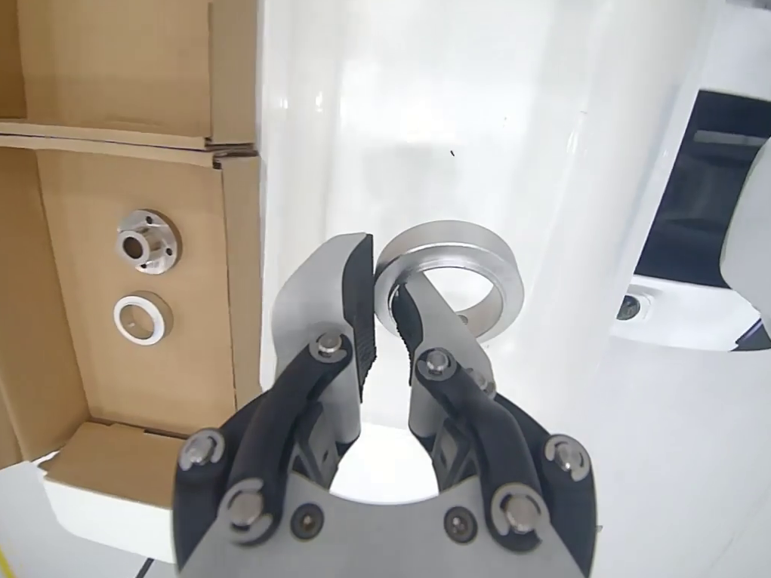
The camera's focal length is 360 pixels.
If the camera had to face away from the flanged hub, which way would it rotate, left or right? Right.
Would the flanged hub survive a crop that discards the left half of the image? No.
